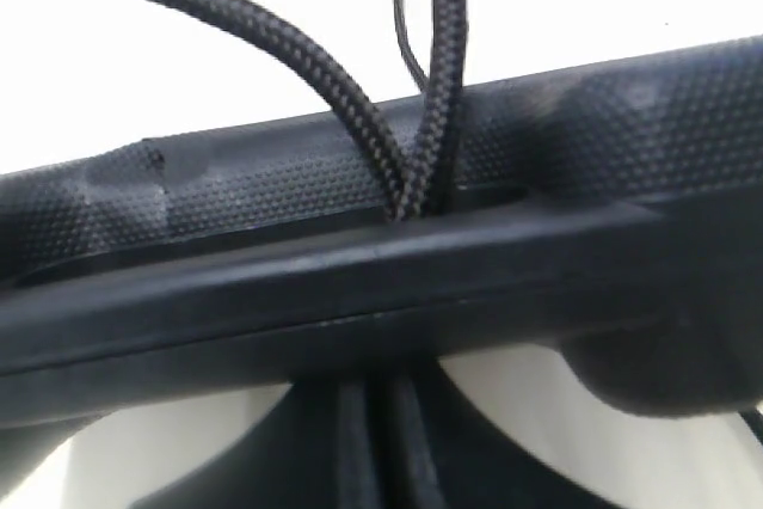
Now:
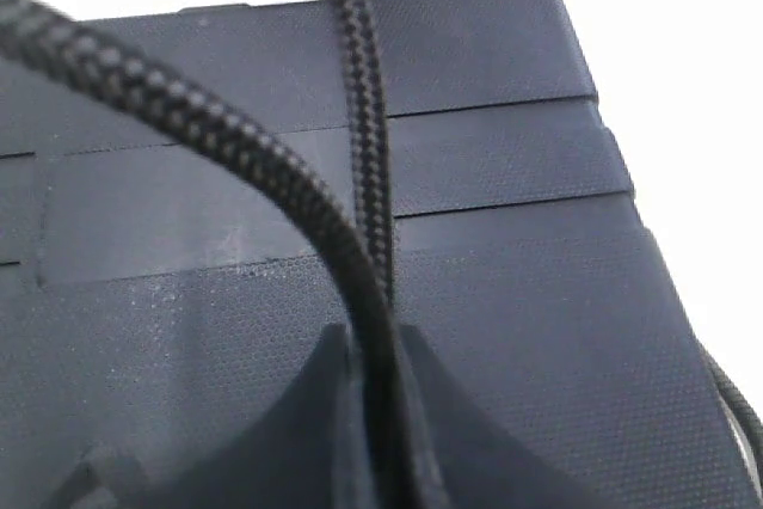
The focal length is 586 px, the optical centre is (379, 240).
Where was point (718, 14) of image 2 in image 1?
out of view
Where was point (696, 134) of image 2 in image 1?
out of view
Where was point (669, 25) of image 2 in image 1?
out of view
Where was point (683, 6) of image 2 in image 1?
out of view
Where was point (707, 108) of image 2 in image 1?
out of view
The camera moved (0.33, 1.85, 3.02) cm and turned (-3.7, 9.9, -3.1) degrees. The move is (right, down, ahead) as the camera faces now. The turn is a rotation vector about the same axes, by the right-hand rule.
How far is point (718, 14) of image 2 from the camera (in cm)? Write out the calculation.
Match in image 1: out of view, so can't triangulate
Depth: about 30.1 cm
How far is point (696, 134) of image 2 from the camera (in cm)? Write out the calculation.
Match in image 1: out of view, so can't triangulate
Depth: about 26.7 cm
